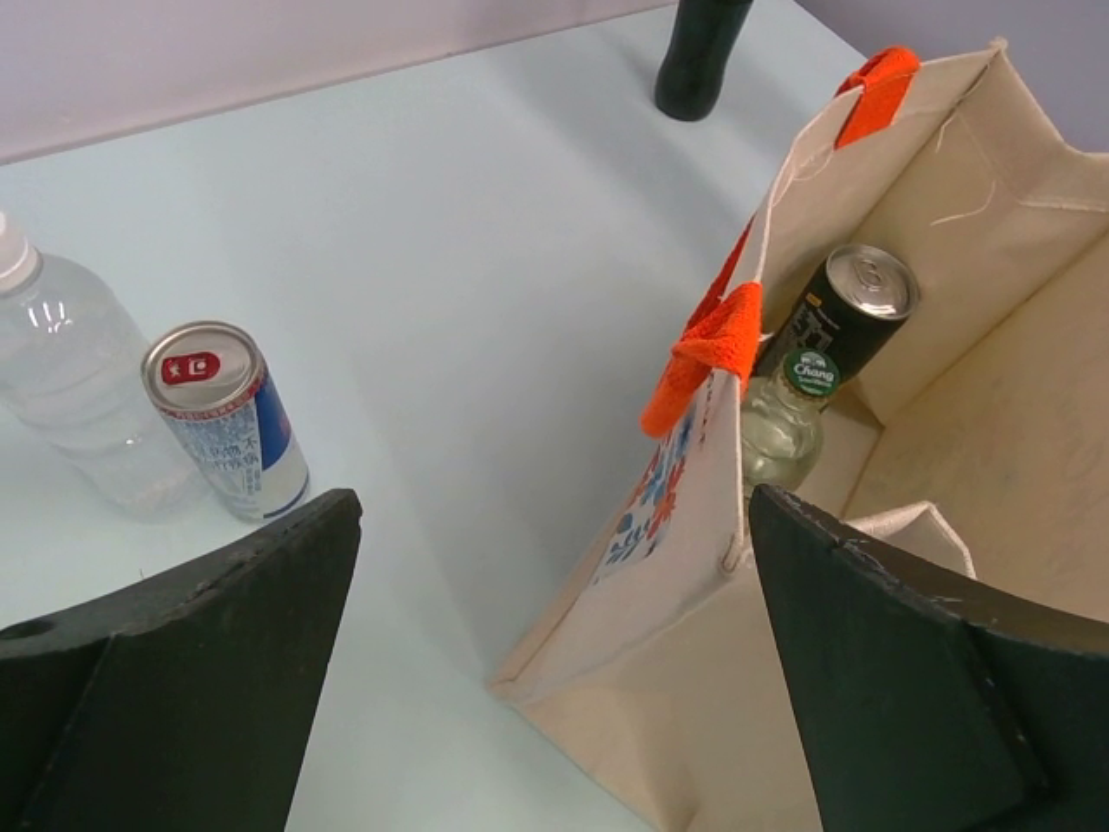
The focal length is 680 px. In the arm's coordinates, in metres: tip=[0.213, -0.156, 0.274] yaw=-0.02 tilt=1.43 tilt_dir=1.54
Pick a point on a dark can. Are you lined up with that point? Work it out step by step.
Dark can: at (849, 312)
Spot straight below the gripper: (500, 704)
Error right in the picture ~ 0.178 m
Error up in the picture ~ 0.183 m
Picture right, in the arm's axes = (cos(yaw), sin(yaw)) = (cos(-0.02), sin(-0.02)) = (1.000, -0.020)
Picture up, in the arm's axes = (-sin(yaw), cos(yaw)) = (0.020, 1.000)
Move = error right * picture right + error up * picture up = 0.178 * (1.000, -0.020) + 0.183 * (0.020, 1.000) = (0.182, 0.179) m
Goal = tip + move = (0.213, -0.156) + (0.182, 0.179) = (0.395, 0.023) m
Length of the move = sqrt(0.182**2 + 0.179**2) = 0.255 m
Lined up (within 0.02 m)? 0.255 >= 0.02, so no
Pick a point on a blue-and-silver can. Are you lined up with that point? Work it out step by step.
Blue-and-silver can: at (226, 425)
Spot straight below the gripper: (500, 704)
Error right in the picture ~ -0.137 m
Error up in the picture ~ 0.101 m
Picture right, in the arm's axes = (cos(yaw), sin(yaw)) = (cos(-0.02), sin(-0.02)) = (1.000, -0.020)
Picture up, in the arm's axes = (-sin(yaw), cos(yaw)) = (0.020, 1.000)
Move = error right * picture right + error up * picture up = -0.137 * (1.000, -0.020) + 0.101 * (0.020, 1.000) = (-0.135, 0.104) m
Goal = tip + move = (0.213, -0.156) + (-0.135, 0.104) = (0.078, -0.052) m
Length of the move = sqrt((-0.135)**2 + 0.104**2) = 0.170 m
Lined up (within 0.02 m)? 0.170 >= 0.02, so no
